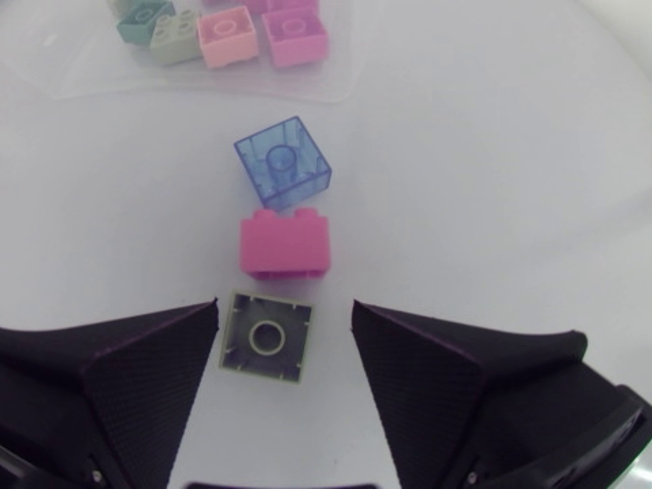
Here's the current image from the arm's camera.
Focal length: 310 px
Q: Is the spot at pixel 341,57 out past 9.3 in from the camera? Reply YES or NO.
A: NO.
Q: Distance of the spot at pixel 390,251 from the lens in inches?
A: Roughly 5.5 in.
Q: Which is closer: the spot at pixel 533,198, the spot at pixel 128,277?
A: The spot at pixel 128,277.
